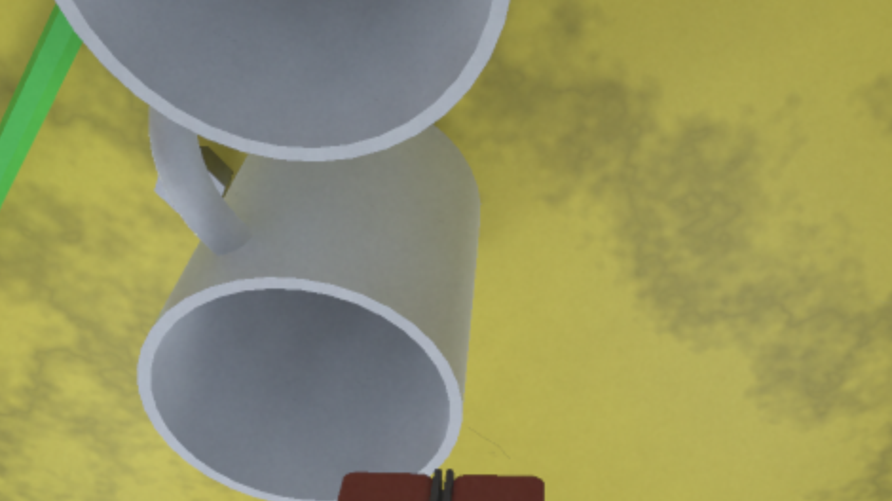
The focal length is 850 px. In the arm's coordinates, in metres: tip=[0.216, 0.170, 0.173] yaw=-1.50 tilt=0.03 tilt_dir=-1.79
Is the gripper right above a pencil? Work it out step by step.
Pencil: pixel (10, 147)
Where the gripper would land: (490, 57)
Error right in the picture ≈ -0.145 m
Error up in the picture ≈ -0.027 m
Picture right, in the arm's axes = (cos(yaw), sin(yaw)) = (cos(-1.50), sin(-1.50)) = (0.071, -0.997)
Picture up, in the arm's axes = (-sin(yaw), cos(yaw)) = (0.997, 0.071)
Move = error right * picture right + error up * picture up = -0.145 * (0.071, -0.997) + (-0.027) * (0.997, 0.071) = (-0.037, 0.143) m
Target = tip + move = (0.216, 0.170) + (-0.037, 0.143) = (0.179, 0.313) m
Distance to move = sqrt((-0.037)^2 + 0.143^2) = 0.148 m
Lined up (within 0.02 m)? 0.148 >= 0.02, so no
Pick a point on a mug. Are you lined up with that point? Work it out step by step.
Mug: pixel (306, 355)
Where the gripper would land: (490, 57)
Error right in the picture ≈ -0.059 m
Error up in the picture ≈ -0.083 m
Picture right, in the arm's axes = (cos(yaw), sin(yaw)) = (cos(-1.50), sin(-1.50)) = (0.071, -0.997)
Picture up, in the arm's axes = (-sin(yaw), cos(yaw)) = (0.997, 0.071)
Move = error right * picture right + error up * picture up = -0.059 * (0.071, -0.997) + (-0.083) * (0.997, 0.071) = (-0.087, 0.053) m
Target = tip + move = (0.216, 0.170) + (-0.087, 0.053) = (0.129, 0.223) m
Distance to move = sqrt((-0.087)^2 + 0.053^2) = 0.102 m
Lined up (within 0.02 m)? 0.102 >= 0.02, so no
